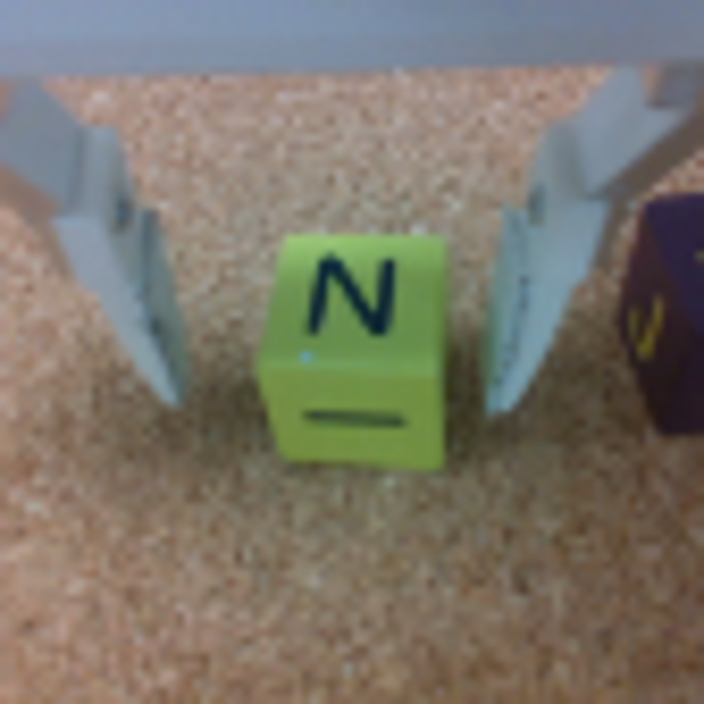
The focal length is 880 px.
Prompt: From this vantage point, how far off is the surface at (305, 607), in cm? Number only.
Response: 17.3

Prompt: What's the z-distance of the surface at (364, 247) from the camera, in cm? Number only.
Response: 18.0

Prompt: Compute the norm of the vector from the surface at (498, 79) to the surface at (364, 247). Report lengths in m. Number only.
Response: 0.114

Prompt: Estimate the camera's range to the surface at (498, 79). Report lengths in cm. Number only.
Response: 26.7

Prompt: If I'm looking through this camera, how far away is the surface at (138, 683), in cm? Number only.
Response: 16.8

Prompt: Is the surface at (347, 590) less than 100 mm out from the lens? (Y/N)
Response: N

